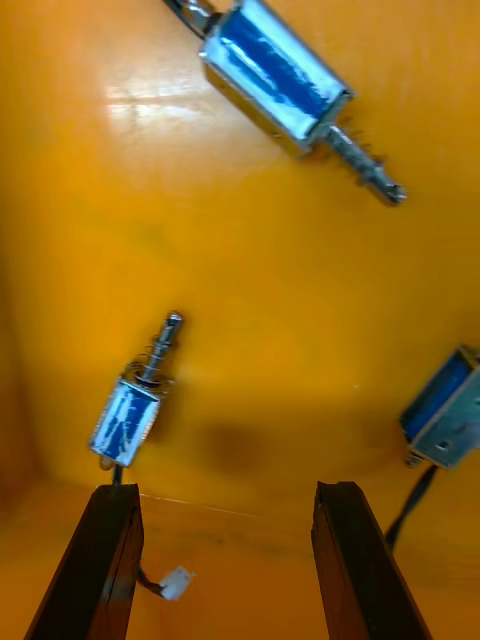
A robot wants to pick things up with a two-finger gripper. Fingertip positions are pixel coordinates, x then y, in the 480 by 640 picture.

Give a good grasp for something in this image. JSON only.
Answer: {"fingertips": [[88, 372], [191, 427]]}

